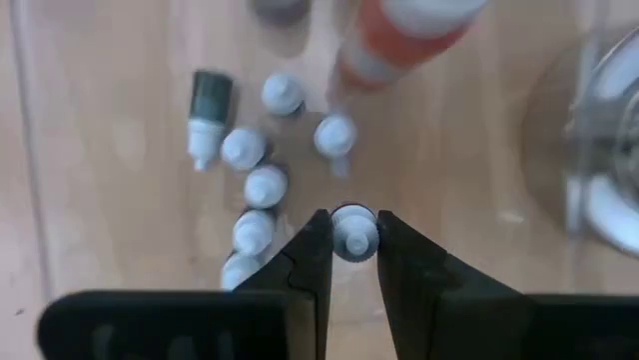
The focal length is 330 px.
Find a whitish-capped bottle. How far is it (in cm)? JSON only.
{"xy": [353, 232], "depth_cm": 9.4}
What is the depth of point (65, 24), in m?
0.170
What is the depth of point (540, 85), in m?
0.193
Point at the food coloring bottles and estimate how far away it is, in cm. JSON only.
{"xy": [266, 185], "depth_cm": 14.6}
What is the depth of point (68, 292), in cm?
18.4
